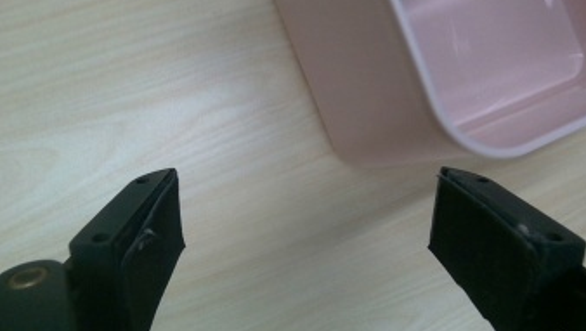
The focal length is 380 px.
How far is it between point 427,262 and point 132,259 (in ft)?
0.747

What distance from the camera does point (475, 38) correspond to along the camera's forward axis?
273 mm

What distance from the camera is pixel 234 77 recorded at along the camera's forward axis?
0.236 m

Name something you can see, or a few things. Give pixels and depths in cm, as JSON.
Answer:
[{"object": "pink box", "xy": [458, 64], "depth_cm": 26.9}]

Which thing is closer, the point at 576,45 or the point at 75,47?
the point at 75,47

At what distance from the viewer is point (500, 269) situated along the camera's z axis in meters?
0.079

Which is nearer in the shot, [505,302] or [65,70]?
[505,302]

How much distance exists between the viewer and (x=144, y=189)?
84mm

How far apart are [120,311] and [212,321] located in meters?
0.174

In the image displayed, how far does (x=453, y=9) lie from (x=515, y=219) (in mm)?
238

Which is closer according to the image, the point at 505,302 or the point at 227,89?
the point at 505,302

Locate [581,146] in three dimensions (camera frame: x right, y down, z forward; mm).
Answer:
(211, -14, 288)

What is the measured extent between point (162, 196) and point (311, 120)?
0.552 ft

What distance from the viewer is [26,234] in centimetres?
20.6

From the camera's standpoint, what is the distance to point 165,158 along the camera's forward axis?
225mm

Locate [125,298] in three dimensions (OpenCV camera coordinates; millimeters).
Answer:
(-31, 24, 67)

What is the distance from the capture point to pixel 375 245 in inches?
9.83

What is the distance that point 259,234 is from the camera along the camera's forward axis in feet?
0.767
